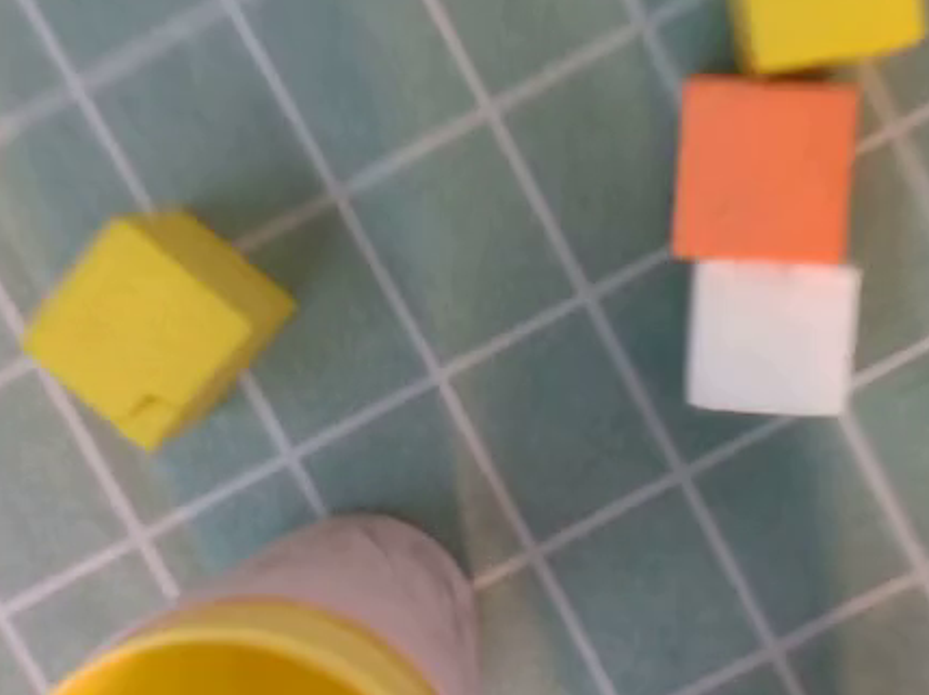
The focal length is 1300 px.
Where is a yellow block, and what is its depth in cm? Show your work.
Location: (156, 319)
Endpoints: (87, 401), (223, 241)
Size in pixels = sqrt((223 - 87)**2 + (401 - 241)**2) = 210 px
Actual size ~ 4.3 cm
Distance from the camera = focal length * actual size / size in pixels = 1300 * 4.3 / 210 = 26.6 cm
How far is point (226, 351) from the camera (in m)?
0.266
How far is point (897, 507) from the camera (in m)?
0.306
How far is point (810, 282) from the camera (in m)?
0.269
